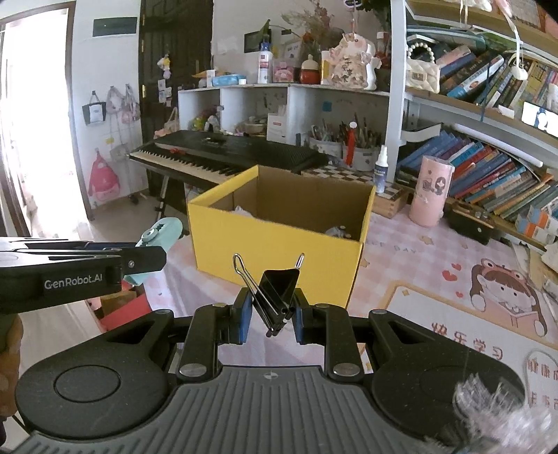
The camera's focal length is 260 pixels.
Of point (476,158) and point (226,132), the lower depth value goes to point (476,158).
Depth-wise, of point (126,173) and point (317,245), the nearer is point (317,245).
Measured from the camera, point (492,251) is 459 mm away.
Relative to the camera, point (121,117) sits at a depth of 1995 mm.
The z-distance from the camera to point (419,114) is 769 mm.
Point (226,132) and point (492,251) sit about 1088 mm from each other.
